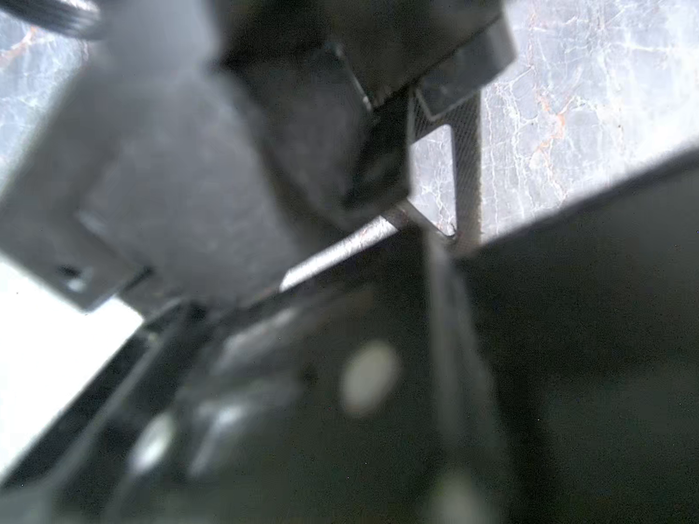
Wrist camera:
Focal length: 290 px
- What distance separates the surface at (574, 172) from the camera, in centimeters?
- Maybe 20.5 centimeters.
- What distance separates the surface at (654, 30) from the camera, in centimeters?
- Maybe 21.1 centimeters.
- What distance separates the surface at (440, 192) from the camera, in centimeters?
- Maybe 19.4 centimeters.
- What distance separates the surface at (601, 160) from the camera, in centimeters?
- Maybe 20.7 centimeters.
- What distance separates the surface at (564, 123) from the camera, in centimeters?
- Maybe 20.4 centimeters.
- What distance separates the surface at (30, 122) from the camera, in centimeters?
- Maybe 16.8 centimeters.
